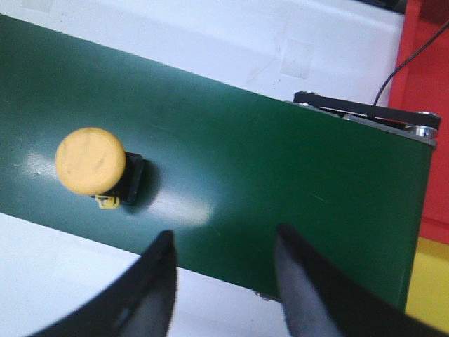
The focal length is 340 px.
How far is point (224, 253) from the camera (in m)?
0.26
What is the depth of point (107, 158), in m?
0.17
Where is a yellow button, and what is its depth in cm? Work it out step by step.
Pixel: (91, 159)
Edge pixels: (90, 127), (90, 195)
Span in pixels = 195 - 127 = 68 px
Physical span ≈ 3.5 cm
Depth = focal length · physical span / span in pixels = 340 · 3.5 / 68 = 17.5 cm
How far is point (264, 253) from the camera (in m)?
0.26
